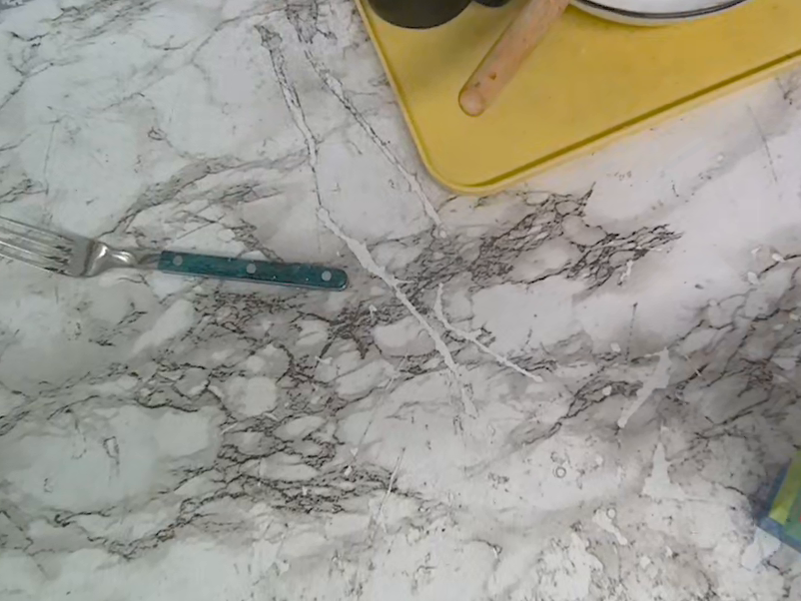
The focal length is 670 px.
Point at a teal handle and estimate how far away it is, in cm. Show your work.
Position in the image: (189, 265)
Endpoints: (158, 260), (348, 280)
Size in the image = √((348 - 158)² + (280 - 260)²) = 191 px
Real size ≈ 11.3 cm
Depth = focal length × real size / size in the image = 670 × 11.3 / 191 = 39.6 cm
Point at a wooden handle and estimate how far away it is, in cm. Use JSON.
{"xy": [541, 10], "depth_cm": 33.7}
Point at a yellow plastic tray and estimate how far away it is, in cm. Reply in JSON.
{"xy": [608, 77], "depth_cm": 41.6}
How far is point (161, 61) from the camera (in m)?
0.458
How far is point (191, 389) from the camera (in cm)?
37.0
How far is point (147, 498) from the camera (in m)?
0.350
